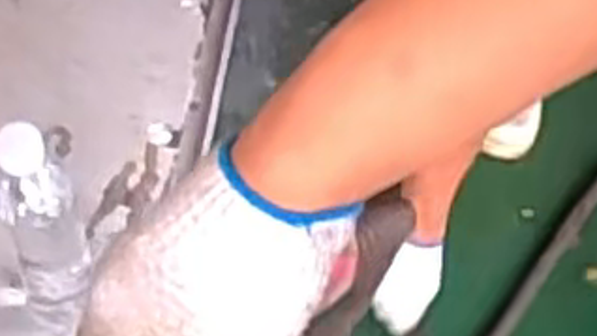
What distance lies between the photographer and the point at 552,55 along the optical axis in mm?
447

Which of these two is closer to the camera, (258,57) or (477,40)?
(477,40)

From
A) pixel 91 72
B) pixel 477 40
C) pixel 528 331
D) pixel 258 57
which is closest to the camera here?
pixel 477 40

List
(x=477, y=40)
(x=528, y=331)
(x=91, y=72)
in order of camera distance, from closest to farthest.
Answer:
1. (x=477, y=40)
2. (x=91, y=72)
3. (x=528, y=331)

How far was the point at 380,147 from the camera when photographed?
455mm

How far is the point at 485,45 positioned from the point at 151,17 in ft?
2.326

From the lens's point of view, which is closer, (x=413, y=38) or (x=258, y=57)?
(x=413, y=38)

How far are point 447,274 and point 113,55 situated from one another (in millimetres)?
573

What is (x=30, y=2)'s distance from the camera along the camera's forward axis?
112.7 cm

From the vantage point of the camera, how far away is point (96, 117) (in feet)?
3.467

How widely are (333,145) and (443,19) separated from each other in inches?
2.33

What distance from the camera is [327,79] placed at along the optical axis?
0.457 metres

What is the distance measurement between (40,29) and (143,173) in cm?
19.0

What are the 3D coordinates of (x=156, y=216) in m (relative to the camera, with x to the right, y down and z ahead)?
(-0.055, 0.019, 0.481)

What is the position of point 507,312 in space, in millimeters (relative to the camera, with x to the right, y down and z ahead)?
(246, 170, 1507)

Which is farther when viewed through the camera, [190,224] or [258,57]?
[258,57]

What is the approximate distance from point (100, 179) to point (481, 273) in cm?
63.9

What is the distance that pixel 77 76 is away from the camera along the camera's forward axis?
1076mm

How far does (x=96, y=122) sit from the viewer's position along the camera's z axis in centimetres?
105.3

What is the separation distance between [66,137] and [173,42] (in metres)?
0.136

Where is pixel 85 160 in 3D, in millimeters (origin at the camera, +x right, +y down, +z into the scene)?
(-175, -6, 1025)

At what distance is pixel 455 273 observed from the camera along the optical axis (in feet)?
4.930

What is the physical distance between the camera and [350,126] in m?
0.449
